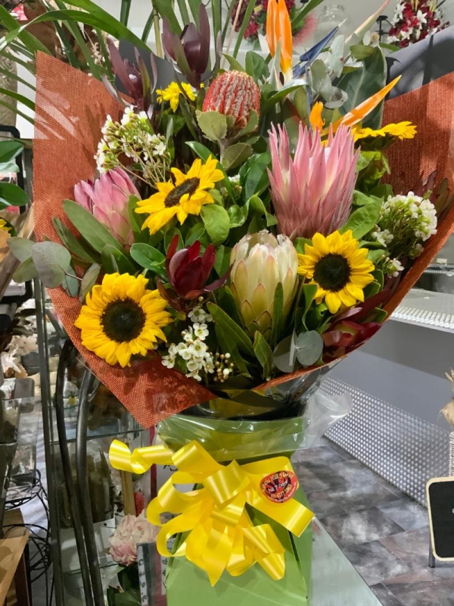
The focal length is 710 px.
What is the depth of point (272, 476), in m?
0.93
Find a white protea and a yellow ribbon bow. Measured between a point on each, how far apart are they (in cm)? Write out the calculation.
White protea: at (263, 278), depth ≈ 78.0 cm
Yellow ribbon bow: at (216, 509), depth ≈ 93.8 cm
Difference in the image plane ≈ 30.6 cm
Depth difference = 93.8 - 78.0 = 15.8 cm
Total distance = √(difference in the image plane² + depth difference²) = √(30.6² + 15.8²) = 34.4 cm
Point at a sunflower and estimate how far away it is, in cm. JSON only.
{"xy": [122, 318], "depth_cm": 78.9}
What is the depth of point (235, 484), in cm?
91.3
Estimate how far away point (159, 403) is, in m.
0.84
